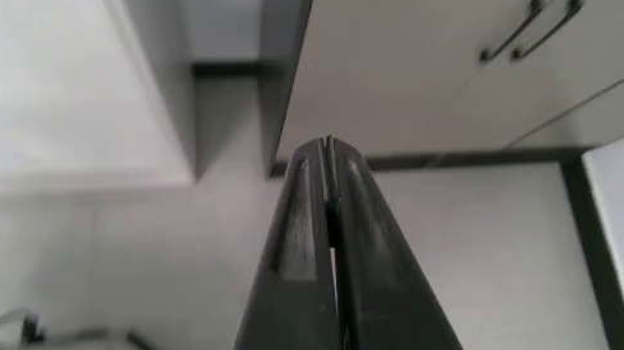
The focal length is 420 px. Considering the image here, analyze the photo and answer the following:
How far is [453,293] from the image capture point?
104.4cm

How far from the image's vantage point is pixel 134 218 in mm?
899

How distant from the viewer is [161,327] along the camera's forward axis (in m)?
0.871

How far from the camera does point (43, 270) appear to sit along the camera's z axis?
2.765ft

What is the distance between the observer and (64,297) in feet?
2.766

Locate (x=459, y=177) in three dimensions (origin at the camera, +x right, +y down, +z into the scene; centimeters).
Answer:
(38.3, 0.6, 110.6)

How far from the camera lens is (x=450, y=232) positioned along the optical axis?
1.071 m

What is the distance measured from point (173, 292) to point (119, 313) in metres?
0.119

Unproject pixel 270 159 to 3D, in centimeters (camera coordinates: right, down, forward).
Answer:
(-9.2, -3.4, 91.1)

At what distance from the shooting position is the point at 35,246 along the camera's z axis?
847 millimetres

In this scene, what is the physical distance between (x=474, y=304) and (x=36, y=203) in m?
1.046

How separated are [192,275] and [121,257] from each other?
0.156 m

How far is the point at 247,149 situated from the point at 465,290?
643 millimetres

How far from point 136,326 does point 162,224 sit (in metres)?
0.219

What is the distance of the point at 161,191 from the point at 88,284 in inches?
9.58

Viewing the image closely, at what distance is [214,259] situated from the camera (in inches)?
36.10

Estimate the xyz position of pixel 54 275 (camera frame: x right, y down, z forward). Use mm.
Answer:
(-539, 210, 845)

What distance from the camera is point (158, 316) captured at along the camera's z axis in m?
0.874
